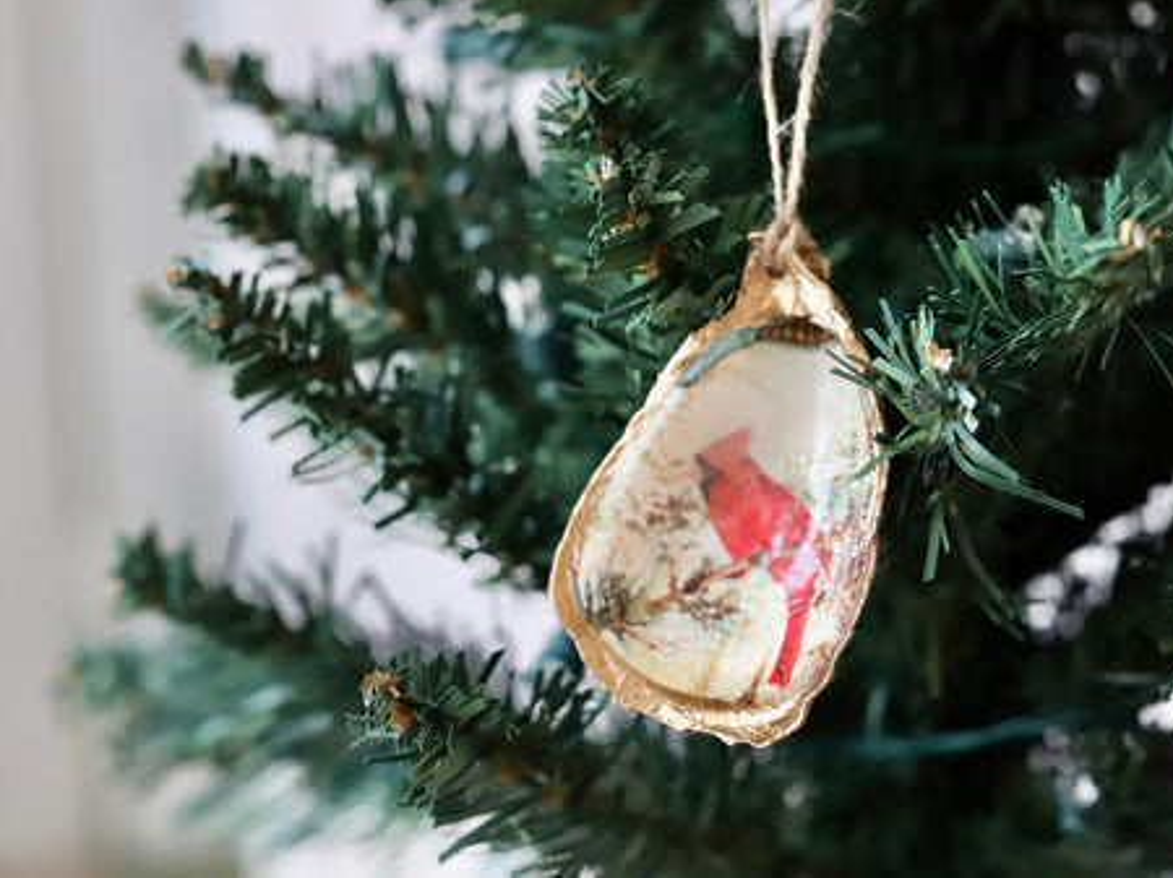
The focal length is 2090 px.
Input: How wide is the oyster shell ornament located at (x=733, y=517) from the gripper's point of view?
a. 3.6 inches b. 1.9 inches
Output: b.
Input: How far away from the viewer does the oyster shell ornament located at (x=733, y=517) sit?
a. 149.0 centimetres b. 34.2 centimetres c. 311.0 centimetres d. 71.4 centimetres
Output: b.
